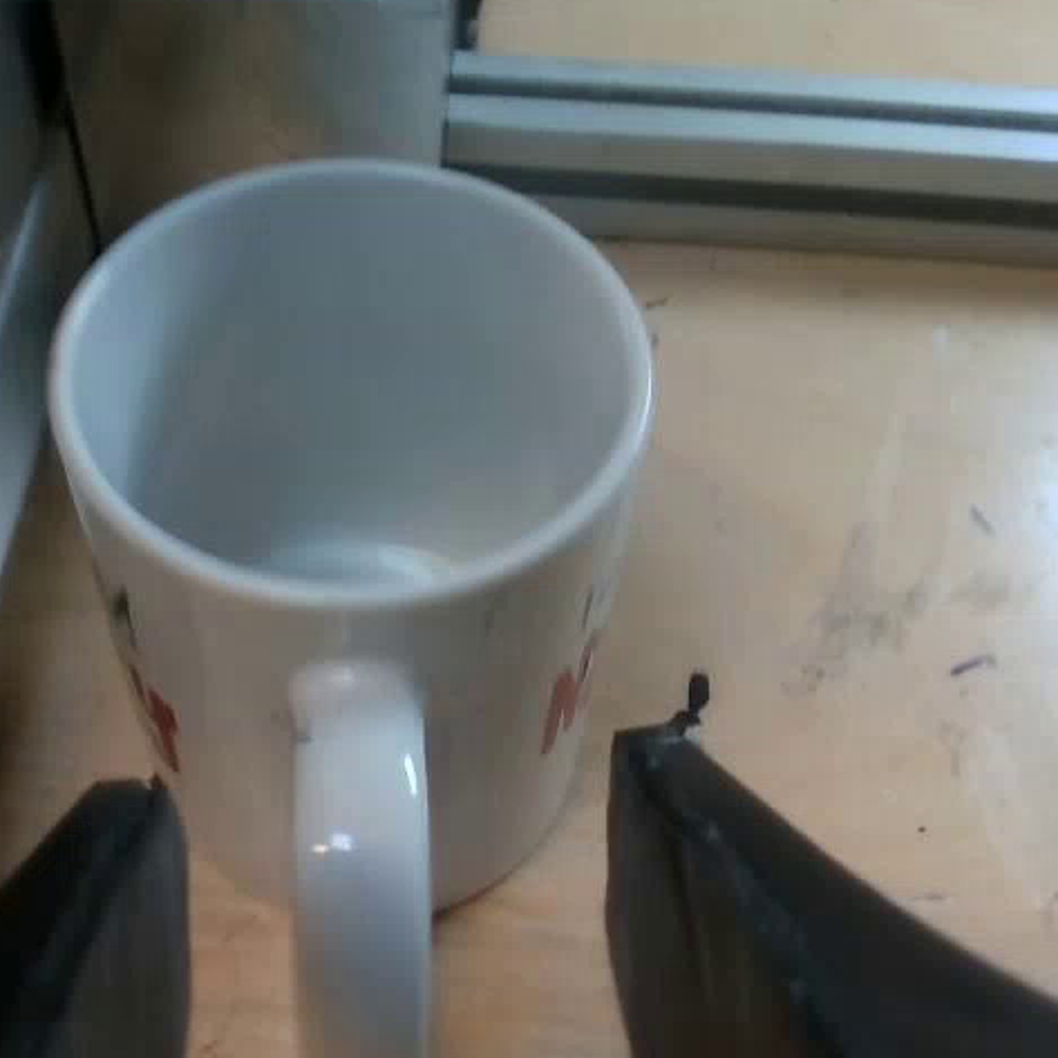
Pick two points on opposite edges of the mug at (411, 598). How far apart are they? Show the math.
Physical span ≈ 12.5 cm
Opposite edges: (287, 164), (493, 885)
Span in the image = √((493 − 287)² + (885 − 164)²) = 750 px
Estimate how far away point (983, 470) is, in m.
0.300
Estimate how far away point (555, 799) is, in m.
0.240
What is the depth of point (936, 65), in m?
0.390
